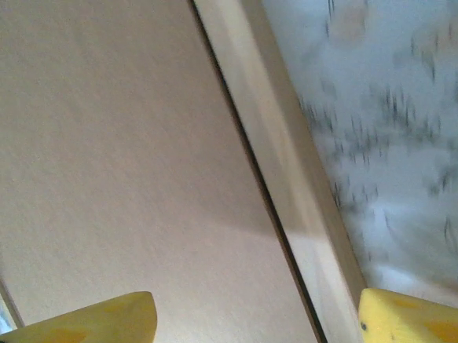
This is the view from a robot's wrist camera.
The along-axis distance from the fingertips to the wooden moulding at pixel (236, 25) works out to 4.7 centimetres.
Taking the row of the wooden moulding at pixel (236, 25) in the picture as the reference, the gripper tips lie below it.
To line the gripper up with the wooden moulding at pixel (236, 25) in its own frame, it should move 0.6 centimetres left and 7.8 centimetres up.
